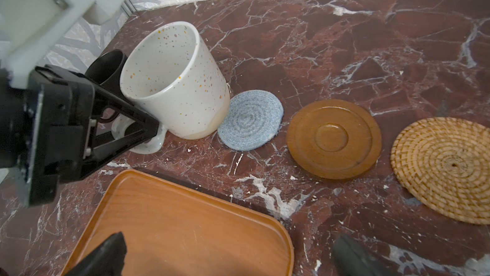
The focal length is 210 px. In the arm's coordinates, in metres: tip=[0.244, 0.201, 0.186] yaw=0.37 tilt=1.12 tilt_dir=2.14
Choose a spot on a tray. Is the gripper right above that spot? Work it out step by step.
Tray: pixel (208, 249)
Spot straight below the gripper: (283, 266)
Gap right in the picture ≈ -0.090 m
Gap up in the picture ≈ 0.019 m
Picture right, in the arm's axes = (cos(yaw), sin(yaw)) = (cos(0.37), sin(0.37)) = (0.932, 0.362)
Picture up, in the arm's axes = (-sin(yaw), cos(yaw)) = (-0.362, 0.932)
Move = gap right · picture right + gap up · picture up = -0.090 · (0.932, 0.362) + 0.019 · (-0.362, 0.932) = (-0.091, -0.015) m
Goal = tip + move = (0.244, 0.201) + (-0.091, -0.015) = (0.153, 0.186) m
Length of the move = √((-0.091)² + (-0.015)²) = 0.092 m
Lined up (within 0.02 m)? 0.092 ≥ 0.02, so no
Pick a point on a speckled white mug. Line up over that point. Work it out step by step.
Speckled white mug: pixel (191, 107)
Spot straight below the gripper: (283, 266)
Gap right in the picture ≈ -0.045 m
Gap up in the picture ≈ 0.112 m
Picture right, in the arm's axes = (cos(yaw), sin(yaw)) = (cos(0.37), sin(0.37)) = (0.932, 0.362)
Picture up, in the arm's axes = (-sin(yaw), cos(yaw)) = (-0.362, 0.932)
Move = gap right · picture right + gap up · picture up = -0.045 · (0.932, 0.362) + 0.112 · (-0.362, 0.932) = (-0.082, 0.088) m
Goal = tip + move = (0.244, 0.201) + (-0.082, 0.088) = (0.162, 0.289) m
Length of the move = √((-0.082)² + 0.088²) = 0.120 m
Already lined up (within 0.02 m)? 0.120 ≥ 0.02, so no
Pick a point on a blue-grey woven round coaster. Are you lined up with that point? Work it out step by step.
Blue-grey woven round coaster: pixel (249, 127)
Spot straight below the gripper: (283, 266)
Gap right in the picture ≈ -0.024 m
Gap up in the picture ≈ 0.170 m
Picture right, in the arm's axes = (cos(yaw), sin(yaw)) = (cos(0.37), sin(0.37)) = (0.932, 0.362)
Picture up, in the arm's axes = (-sin(yaw), cos(yaw)) = (-0.362, 0.932)
Move = gap right · picture right + gap up · picture up = -0.024 · (0.932, 0.362) + 0.170 · (-0.362, 0.932) = (-0.084, 0.150) m
Goal = tip + move = (0.244, 0.201) + (-0.084, 0.150) = (0.160, 0.351) m
Length of the move = √((-0.084)² + 0.150²) = 0.172 m
Lined up (within 0.02 m)? 0.172 ≥ 0.02, so no
